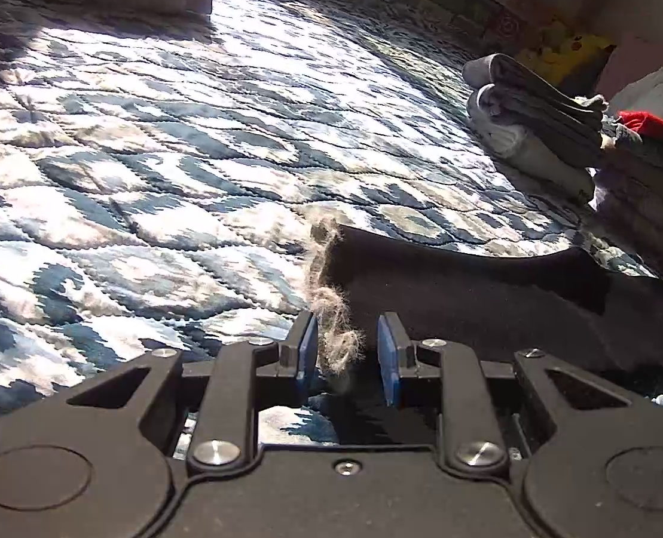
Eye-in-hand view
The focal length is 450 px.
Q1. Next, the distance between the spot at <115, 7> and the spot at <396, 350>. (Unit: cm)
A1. 61.0 cm

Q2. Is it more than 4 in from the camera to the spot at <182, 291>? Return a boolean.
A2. True

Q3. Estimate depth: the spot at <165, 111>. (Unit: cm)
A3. It's roughly 31.6 cm from the lens.

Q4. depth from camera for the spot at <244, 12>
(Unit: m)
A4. Roughly 0.723 m from the viewpoint.

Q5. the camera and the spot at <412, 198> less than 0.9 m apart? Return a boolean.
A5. True

